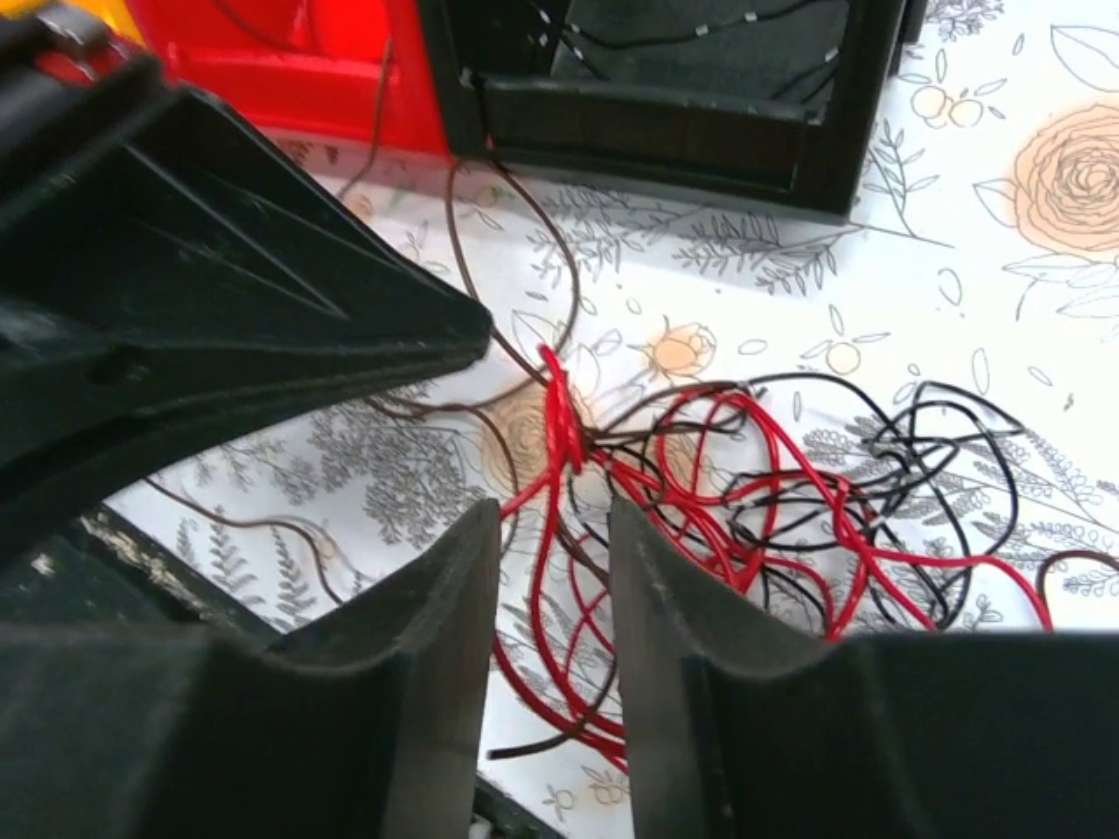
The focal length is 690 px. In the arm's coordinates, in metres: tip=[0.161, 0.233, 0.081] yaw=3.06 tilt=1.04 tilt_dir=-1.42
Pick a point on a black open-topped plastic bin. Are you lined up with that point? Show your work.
Black open-topped plastic bin: at (689, 100)
Going straight down, the gripper lands at: (639, 514)
Gap right in the image: about 0.028 m
Gap up in the image: about 0.104 m
Image right, in the arm's axes = (cos(yaw), sin(yaw)) = (cos(3.06), sin(3.06)) = (-0.997, 0.082)
Image up, in the arm's axes = (-sin(yaw), cos(yaw)) = (-0.082, -0.997)
Move = gap right * image right + gap up * image up = 0.028 * (-0.997, 0.082) + 0.104 * (-0.082, -0.997) = (-0.036, -0.101) m
Target = tip + move = (0.161, 0.233) + (-0.036, -0.101) = (0.125, 0.132) m
Length of the move = sqrt((-0.036)^2 + (-0.101)^2) = 0.107 m
Lined up (within 0.02 m)? 0.107 >= 0.02, so no
